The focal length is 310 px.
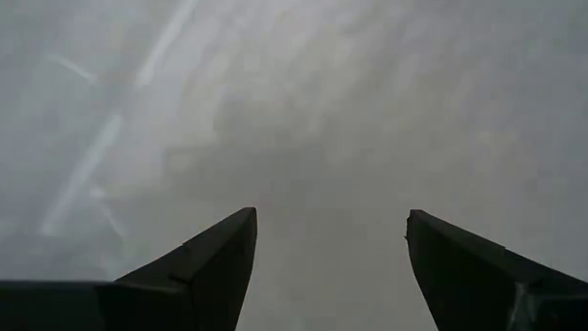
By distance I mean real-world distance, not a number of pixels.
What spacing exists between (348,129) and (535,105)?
0.416ft

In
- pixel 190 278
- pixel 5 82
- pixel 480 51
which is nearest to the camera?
pixel 190 278

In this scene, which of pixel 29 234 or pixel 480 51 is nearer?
pixel 29 234

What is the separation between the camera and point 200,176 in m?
0.17

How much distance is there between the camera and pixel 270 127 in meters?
0.17

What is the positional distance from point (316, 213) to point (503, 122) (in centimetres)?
13.3

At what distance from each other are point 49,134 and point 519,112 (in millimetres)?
269

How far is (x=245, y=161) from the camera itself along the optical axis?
0.17 metres

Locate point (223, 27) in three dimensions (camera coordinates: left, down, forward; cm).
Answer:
(3.7, -7.1, 16.1)

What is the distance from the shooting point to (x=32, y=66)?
14.7cm

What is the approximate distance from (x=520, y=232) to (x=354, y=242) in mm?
119

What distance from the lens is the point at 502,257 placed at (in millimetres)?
68

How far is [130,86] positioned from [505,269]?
0.550 feet

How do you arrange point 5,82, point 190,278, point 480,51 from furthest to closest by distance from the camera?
point 480,51
point 5,82
point 190,278

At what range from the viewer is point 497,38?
0.620ft

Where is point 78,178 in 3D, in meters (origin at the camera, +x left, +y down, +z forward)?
(0.110, 0.006, 0.157)

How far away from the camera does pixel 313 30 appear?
169 millimetres

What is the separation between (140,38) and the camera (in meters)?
0.15

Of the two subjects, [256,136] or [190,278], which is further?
[256,136]

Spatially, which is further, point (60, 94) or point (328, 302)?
point (328, 302)

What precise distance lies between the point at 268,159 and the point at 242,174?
16mm

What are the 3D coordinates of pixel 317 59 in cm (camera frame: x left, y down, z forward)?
(-1.3, -5.8, 17.2)

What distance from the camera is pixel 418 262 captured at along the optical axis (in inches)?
3.68
